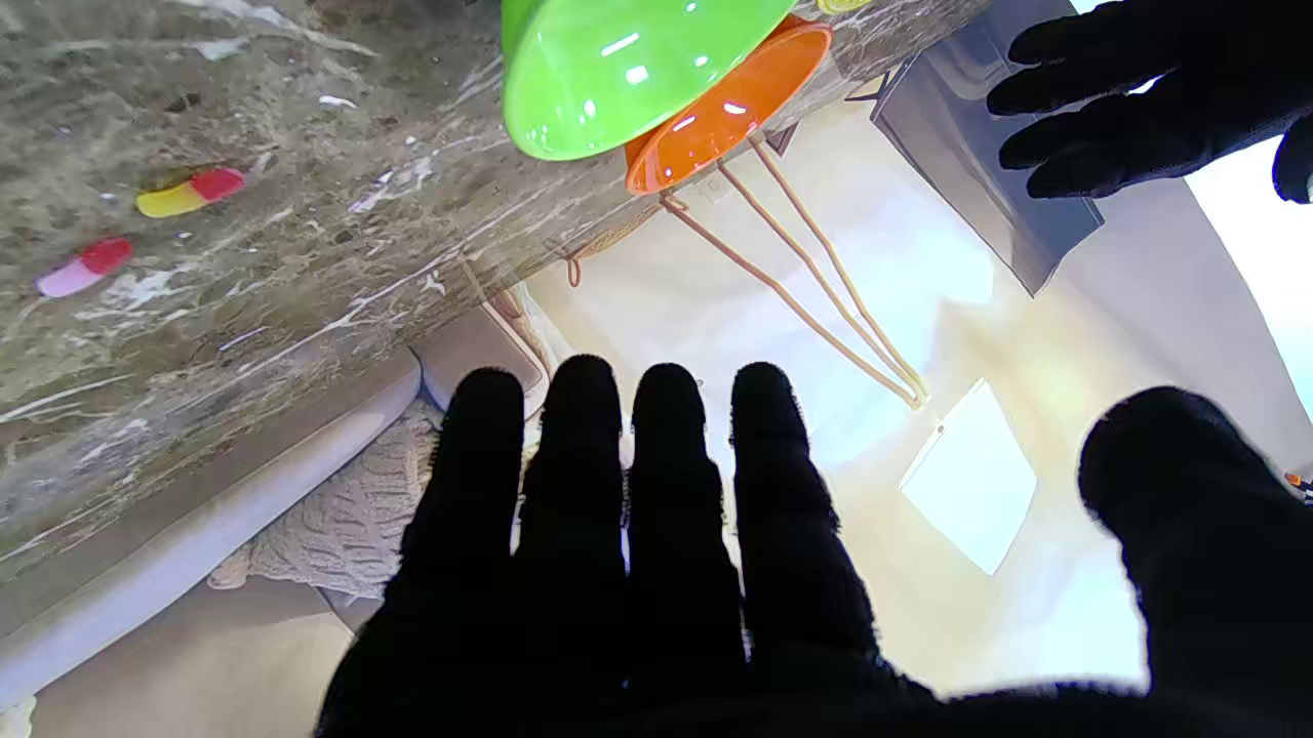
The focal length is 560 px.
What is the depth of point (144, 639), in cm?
43.8
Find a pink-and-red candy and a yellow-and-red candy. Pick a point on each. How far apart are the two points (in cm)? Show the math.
Pink-and-red candy: at (81, 267), depth ≈ 19.4 cm
Yellow-and-red candy: at (191, 192), depth ≈ 19.5 cm
Gap across the image ≈ 4.7 cm
Depth gap = 19.5 - 19.4 = 0.1 cm
Distance = √(gap across the image² + depth gap²) = √(4.7² + 0.1²) = 4.7 cm
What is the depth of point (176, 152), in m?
0.175
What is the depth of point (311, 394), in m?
0.486
